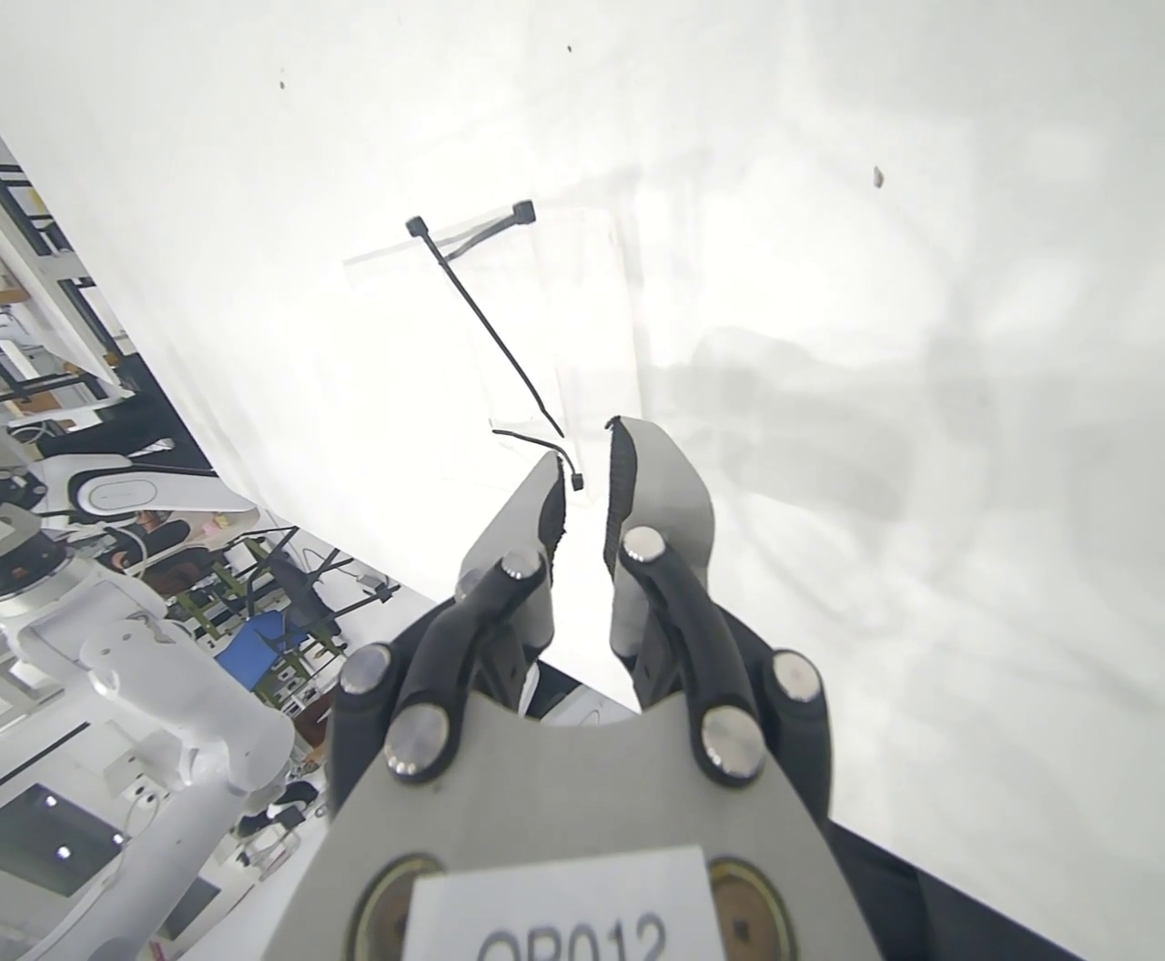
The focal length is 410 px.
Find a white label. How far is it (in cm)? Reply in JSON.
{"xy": [644, 905], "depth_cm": 4.3}
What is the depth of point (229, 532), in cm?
227.2
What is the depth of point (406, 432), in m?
0.264
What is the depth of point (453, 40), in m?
0.133
